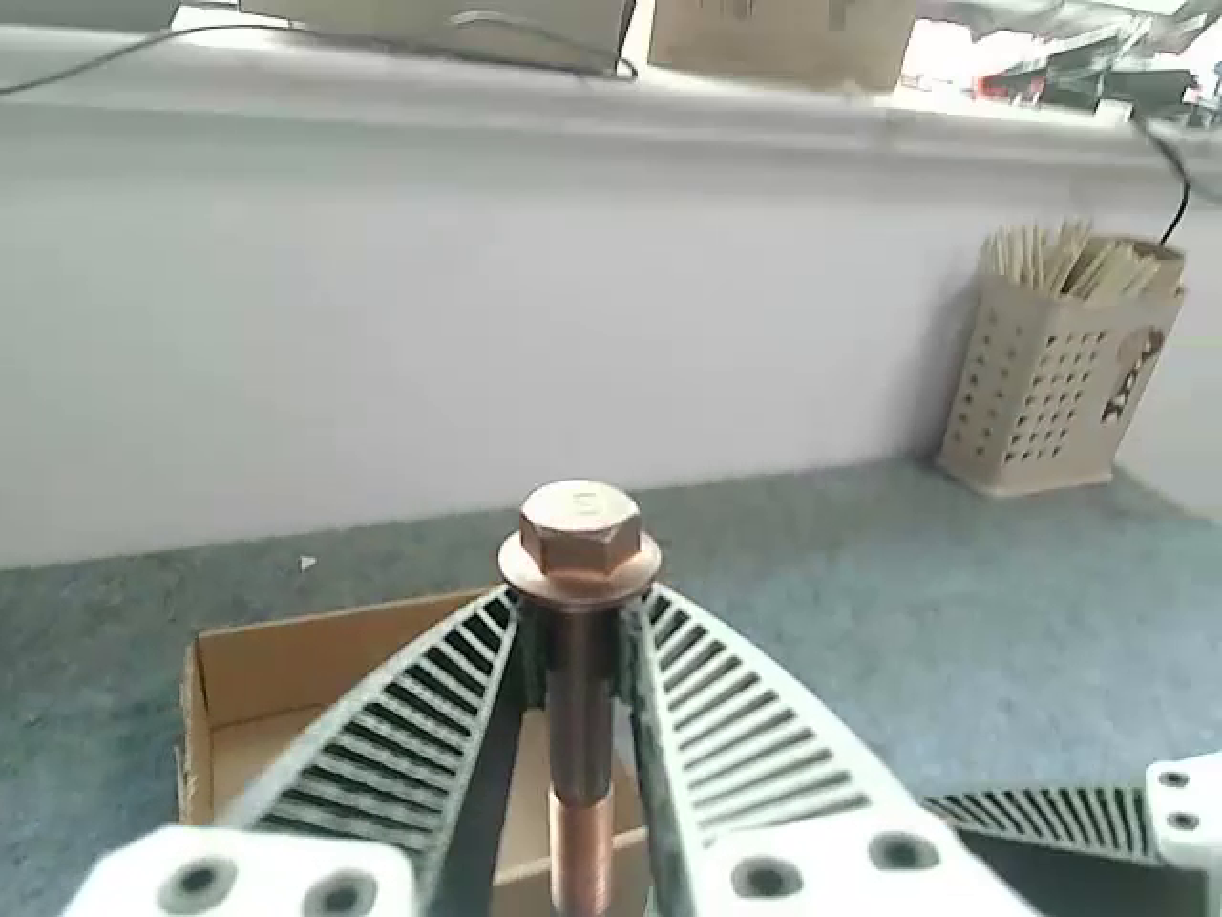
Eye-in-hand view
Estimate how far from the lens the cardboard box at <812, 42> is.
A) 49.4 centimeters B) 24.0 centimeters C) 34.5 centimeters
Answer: A
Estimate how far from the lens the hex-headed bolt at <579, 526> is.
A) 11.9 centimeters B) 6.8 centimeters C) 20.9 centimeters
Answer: A
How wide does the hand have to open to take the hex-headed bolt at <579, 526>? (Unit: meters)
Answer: 0.017 meters
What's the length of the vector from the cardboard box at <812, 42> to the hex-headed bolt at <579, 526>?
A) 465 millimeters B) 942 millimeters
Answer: A
